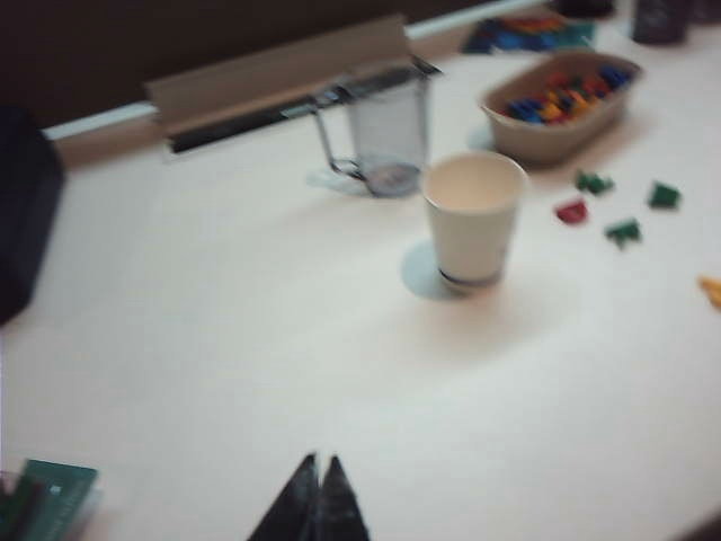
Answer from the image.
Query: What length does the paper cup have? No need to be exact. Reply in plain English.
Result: Maybe 10 cm.
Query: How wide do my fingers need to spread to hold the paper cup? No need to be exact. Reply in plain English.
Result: About 6 cm, judging by the image.
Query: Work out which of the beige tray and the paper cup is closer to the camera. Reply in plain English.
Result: The nearer one is the paper cup.
